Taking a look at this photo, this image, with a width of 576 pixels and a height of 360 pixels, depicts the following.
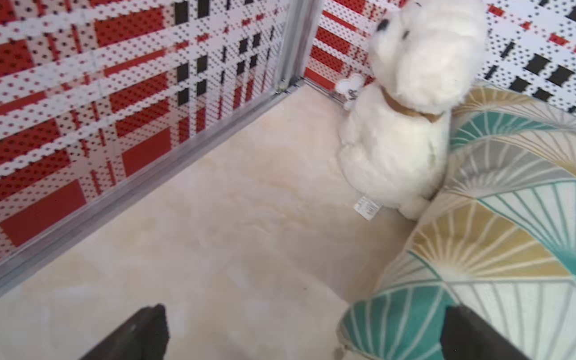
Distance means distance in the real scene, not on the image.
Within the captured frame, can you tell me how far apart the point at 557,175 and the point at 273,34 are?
0.406 metres

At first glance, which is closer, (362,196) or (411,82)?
(411,82)

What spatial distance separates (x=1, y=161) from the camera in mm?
251

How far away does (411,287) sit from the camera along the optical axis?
0.617 ft

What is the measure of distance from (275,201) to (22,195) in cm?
23.5

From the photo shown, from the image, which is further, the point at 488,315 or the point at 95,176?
the point at 95,176

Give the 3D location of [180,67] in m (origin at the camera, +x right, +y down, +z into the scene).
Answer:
(-0.125, -0.126, 0.352)

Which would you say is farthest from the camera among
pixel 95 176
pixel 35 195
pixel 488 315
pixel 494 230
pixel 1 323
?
pixel 95 176

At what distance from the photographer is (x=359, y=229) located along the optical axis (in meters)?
0.357

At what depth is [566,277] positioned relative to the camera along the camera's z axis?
0.177 meters

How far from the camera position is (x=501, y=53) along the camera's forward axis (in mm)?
385

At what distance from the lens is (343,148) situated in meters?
0.404

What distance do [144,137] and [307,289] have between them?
0.250 m

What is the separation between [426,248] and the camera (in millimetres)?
210

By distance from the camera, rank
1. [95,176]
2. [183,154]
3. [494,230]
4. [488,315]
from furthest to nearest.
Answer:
[183,154], [95,176], [494,230], [488,315]

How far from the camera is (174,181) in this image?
34.1 centimetres

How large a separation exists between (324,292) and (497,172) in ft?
0.605

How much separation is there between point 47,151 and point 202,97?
0.624 feet

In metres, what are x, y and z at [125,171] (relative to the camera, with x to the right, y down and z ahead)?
(-0.195, -0.012, 0.373)

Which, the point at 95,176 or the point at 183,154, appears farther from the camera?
the point at 183,154

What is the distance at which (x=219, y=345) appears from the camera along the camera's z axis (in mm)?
258

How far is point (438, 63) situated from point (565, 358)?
19.9 cm

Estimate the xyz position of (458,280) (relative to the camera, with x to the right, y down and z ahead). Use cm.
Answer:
(10.4, 5.7, 18.3)
